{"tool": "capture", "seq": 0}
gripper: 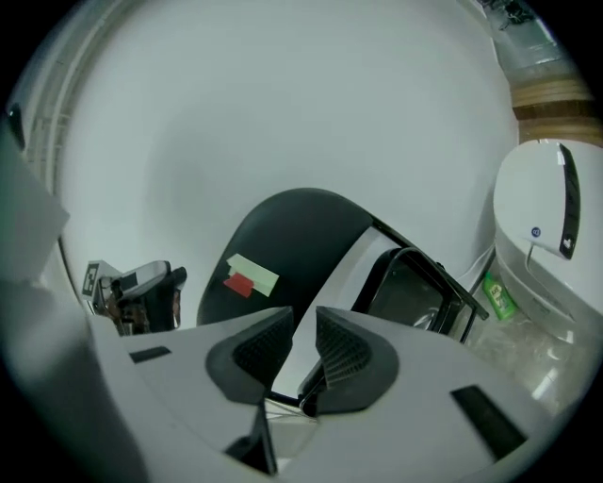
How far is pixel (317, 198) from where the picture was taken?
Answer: 247 millimeters
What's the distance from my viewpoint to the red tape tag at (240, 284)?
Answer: 229 millimeters
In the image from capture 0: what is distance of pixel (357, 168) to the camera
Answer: 267 millimeters
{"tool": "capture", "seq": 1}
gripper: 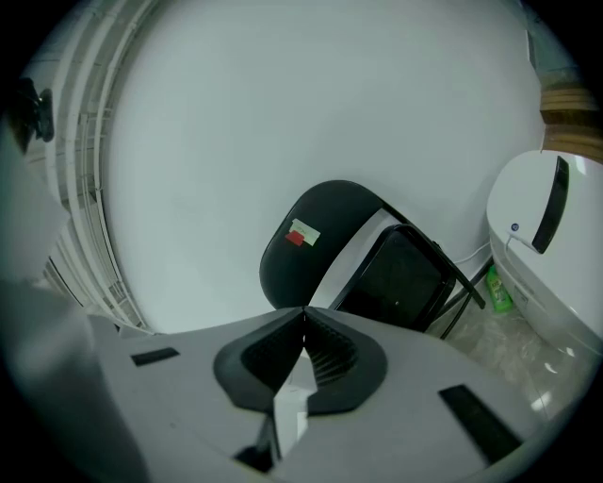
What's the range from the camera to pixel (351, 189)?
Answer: 375 millimeters
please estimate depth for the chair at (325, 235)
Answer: 392 millimeters
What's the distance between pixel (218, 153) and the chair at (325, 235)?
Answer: 467 millimeters
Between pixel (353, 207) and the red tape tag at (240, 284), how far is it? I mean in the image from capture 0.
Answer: 247 millimeters
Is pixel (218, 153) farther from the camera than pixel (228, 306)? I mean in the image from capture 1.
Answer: no
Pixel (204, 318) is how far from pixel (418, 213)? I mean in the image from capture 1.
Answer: 1088 millimeters
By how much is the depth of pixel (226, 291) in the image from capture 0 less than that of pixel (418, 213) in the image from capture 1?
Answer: 169 millimeters
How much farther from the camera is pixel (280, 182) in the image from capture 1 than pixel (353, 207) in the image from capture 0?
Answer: 177 millimeters
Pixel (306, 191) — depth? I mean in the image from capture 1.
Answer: 396 millimeters
